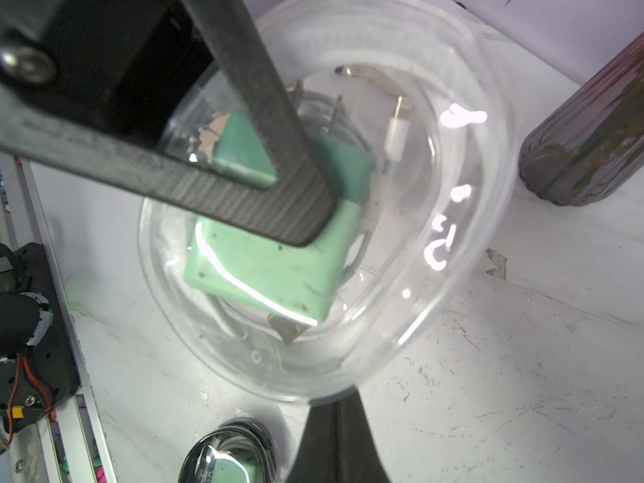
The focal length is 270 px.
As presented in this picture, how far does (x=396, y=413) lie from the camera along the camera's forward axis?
0.861ft

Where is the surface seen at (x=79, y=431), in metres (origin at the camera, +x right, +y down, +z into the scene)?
(-0.249, 0.182, 0.293)

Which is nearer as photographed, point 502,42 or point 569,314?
point 569,314

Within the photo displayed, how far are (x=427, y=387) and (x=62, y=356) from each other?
1.291 feet

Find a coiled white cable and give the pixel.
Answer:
(397, 133)

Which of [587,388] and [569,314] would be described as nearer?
[587,388]

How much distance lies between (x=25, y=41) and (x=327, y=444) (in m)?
0.098

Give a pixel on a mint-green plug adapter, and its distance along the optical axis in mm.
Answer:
[270, 272], 71 mm

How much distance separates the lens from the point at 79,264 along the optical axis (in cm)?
35.8

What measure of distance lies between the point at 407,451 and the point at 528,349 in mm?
152

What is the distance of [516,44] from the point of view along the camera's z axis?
40.8 cm

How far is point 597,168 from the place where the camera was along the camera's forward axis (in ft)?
0.852

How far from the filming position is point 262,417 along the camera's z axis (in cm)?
27.5

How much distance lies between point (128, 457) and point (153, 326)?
115 millimetres

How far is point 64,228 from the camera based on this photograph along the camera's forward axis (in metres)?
0.380

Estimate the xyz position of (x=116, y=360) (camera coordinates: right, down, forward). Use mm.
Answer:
(-227, 122, 312)

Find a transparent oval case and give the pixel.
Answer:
[433, 292]

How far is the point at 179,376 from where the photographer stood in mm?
298

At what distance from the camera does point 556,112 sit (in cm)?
26.9

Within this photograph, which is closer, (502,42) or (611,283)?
(611,283)
